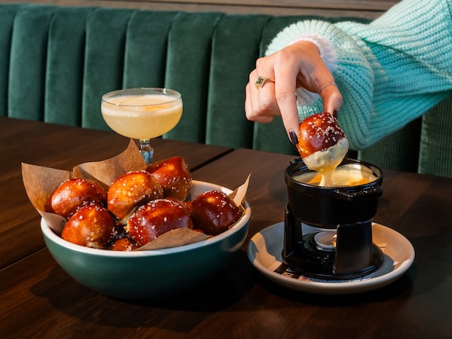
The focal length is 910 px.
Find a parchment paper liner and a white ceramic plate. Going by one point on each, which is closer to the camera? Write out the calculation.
Parchment paper liner: at (105, 178), depth: about 92.6 cm
White ceramic plate: at (376, 279), depth: about 81.8 cm
Compare the depths: 81.8 < 92.6
Answer: white ceramic plate
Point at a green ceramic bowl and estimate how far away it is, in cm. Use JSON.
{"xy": [149, 263], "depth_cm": 78.3}
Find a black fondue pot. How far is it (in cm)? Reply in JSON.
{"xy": [328, 219], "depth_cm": 83.9}
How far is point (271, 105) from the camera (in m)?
1.15
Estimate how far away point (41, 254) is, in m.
0.93
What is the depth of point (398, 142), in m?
1.69
